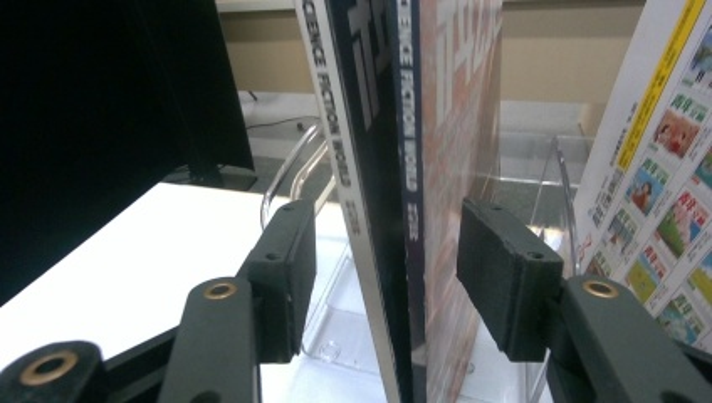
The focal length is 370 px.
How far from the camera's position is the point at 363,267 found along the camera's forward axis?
112 mm

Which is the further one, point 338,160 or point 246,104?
point 246,104

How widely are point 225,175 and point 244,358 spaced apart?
5.649 ft

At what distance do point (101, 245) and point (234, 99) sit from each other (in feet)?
3.344

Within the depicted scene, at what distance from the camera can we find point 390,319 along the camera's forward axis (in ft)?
0.375

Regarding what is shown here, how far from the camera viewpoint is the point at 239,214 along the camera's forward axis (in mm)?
429

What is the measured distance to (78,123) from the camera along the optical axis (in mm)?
1147

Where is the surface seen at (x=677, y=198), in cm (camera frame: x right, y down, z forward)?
(16.1, -0.2, 18.1)

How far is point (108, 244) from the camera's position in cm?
40.3

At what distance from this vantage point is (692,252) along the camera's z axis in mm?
170

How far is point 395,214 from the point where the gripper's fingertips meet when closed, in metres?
0.012

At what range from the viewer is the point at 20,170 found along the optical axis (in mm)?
1027

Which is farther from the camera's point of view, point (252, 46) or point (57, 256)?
point (252, 46)

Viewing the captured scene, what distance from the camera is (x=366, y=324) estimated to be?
291 millimetres

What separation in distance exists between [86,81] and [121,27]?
223mm

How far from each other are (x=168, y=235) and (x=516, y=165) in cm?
36.2

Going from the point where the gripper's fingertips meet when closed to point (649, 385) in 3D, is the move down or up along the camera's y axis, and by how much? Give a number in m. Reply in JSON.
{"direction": "down", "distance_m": 0.017}

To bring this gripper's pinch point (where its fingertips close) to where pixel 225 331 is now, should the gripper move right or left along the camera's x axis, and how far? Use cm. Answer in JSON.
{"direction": "left", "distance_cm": 2.9}

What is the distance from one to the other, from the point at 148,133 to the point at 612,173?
1.517 meters

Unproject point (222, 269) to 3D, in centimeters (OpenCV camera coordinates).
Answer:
(-13.1, 6.6, 35.9)

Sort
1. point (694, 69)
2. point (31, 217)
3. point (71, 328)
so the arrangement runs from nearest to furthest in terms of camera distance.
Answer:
point (694, 69), point (71, 328), point (31, 217)

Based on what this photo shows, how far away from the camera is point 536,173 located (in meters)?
0.275

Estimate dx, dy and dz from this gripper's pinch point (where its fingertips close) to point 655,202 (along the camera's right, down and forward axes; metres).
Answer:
(0.153, -0.007, 0.084)

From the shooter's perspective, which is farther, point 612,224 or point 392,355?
point 612,224

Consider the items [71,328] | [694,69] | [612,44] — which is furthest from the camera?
[612,44]

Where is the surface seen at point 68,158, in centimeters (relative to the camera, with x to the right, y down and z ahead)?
(-90.4, -13.7, 113.8)

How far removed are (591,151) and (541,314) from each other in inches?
8.88
